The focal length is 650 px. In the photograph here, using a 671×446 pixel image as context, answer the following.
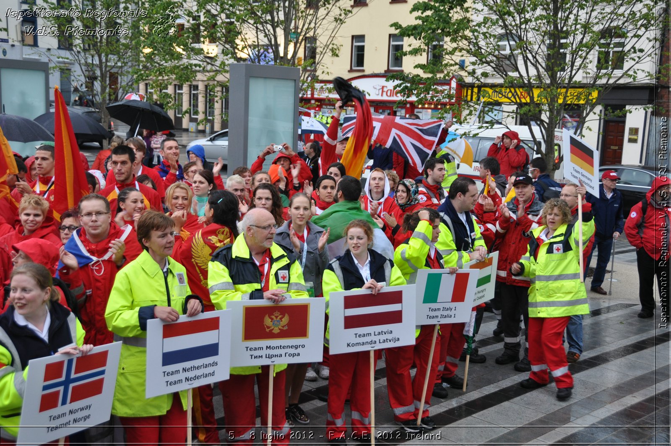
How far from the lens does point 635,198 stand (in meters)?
17.2

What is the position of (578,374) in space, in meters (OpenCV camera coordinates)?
(2.76, 1.71, 7.37)

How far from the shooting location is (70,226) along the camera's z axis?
17.5 feet

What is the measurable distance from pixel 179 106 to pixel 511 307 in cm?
1218

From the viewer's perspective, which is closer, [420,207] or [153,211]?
[153,211]

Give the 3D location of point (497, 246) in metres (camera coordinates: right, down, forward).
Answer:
(1.93, 0.27, 7.73)

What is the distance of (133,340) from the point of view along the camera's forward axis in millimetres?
4285

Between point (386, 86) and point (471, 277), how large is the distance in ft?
90.3

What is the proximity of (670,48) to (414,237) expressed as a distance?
10989mm

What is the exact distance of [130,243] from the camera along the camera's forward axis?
5066 mm

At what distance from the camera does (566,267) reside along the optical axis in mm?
6742

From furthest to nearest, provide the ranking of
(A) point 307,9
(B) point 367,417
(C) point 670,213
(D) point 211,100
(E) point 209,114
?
(E) point 209,114
(D) point 211,100
(A) point 307,9
(C) point 670,213
(B) point 367,417

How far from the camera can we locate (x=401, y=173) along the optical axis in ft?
35.8

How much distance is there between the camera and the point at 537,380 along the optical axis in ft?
22.6

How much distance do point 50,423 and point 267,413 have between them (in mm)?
1755

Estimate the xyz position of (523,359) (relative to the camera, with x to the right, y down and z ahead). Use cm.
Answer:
(215, 156, 743)

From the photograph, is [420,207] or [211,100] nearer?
[420,207]

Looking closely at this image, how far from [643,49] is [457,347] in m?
9.19

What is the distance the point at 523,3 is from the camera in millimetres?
13203

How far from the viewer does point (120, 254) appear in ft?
15.9

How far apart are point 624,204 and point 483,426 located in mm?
13360

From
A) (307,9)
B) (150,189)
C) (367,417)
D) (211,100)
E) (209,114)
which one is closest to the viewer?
(367,417)

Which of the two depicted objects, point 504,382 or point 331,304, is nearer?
point 331,304
